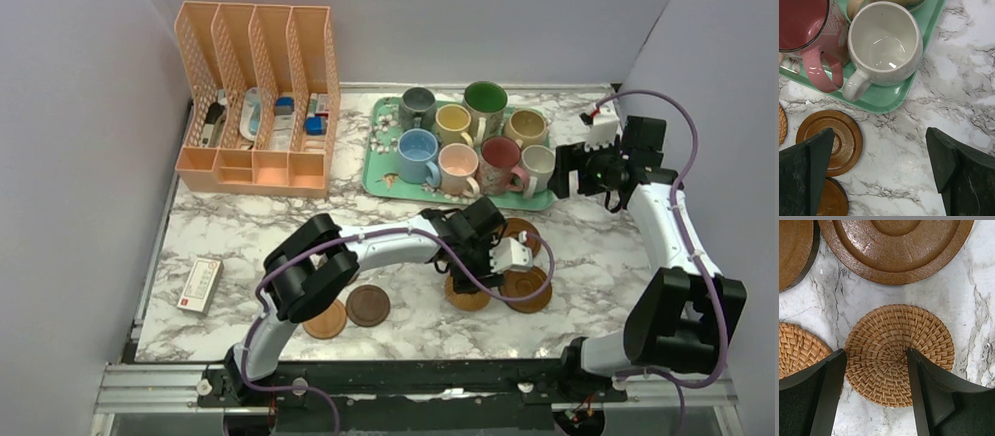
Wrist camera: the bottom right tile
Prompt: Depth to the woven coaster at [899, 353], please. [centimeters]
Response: It's roughly 15.1 cm from the lens.

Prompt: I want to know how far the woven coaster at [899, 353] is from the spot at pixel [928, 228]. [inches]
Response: I get 3.8 in.

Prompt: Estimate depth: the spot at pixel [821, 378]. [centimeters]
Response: 8.9 cm or so.

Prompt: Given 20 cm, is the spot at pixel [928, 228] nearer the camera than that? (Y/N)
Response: Y

